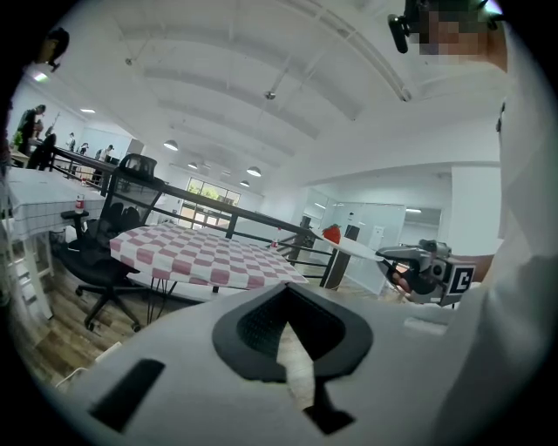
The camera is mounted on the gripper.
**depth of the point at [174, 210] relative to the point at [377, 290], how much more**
about 2.80 m

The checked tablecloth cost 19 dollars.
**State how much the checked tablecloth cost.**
The checked tablecloth cost 19 dollars.

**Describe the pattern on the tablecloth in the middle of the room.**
Pink and white checks

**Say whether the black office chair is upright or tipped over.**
The black office chair is upright.

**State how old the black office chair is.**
Can't tell its age from the photo

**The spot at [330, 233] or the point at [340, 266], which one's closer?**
the spot at [330, 233]

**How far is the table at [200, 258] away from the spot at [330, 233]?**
about 0.68 m

